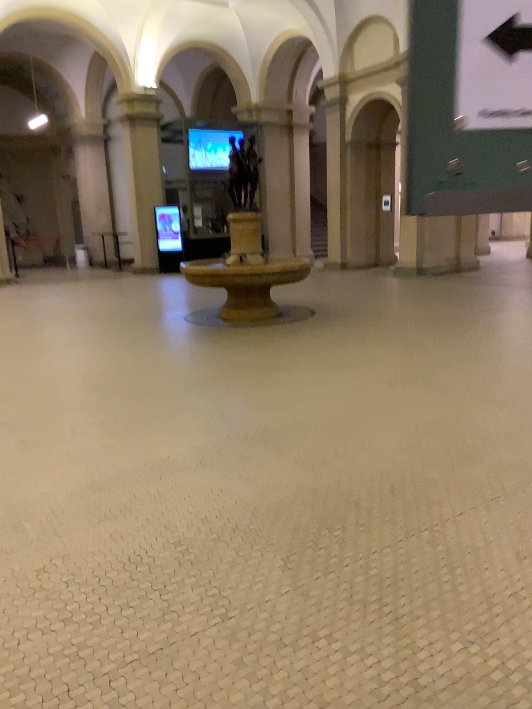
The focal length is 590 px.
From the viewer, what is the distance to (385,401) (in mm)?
4492

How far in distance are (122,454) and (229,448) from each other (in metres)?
0.67

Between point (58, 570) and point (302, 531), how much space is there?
1.06 metres

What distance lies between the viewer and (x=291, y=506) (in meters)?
2.94

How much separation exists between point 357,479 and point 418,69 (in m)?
2.81

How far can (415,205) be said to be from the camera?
0.64 metres

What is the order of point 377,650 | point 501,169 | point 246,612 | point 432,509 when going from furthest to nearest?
point 432,509 > point 246,612 > point 377,650 > point 501,169

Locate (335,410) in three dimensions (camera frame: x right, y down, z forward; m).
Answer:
(0.52, 0.47, 4.36)

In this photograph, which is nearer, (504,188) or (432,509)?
(504,188)

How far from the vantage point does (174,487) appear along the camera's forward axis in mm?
3197

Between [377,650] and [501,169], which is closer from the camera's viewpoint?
[501,169]

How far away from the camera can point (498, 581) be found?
7.48 feet

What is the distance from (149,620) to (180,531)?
2.01ft

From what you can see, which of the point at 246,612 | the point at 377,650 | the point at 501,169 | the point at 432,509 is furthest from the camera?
the point at 432,509

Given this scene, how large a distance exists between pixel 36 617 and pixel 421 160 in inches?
86.4

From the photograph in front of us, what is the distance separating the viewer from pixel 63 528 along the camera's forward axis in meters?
2.80

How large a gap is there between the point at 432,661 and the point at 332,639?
0.33m

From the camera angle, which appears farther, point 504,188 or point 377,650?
point 377,650

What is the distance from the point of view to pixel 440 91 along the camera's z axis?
61cm

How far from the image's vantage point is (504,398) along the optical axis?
445cm

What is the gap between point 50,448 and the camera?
12.4ft

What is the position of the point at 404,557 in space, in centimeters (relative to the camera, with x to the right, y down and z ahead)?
(59, 88, 247)

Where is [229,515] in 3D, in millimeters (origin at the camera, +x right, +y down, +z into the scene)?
(-170, 822, 2877)
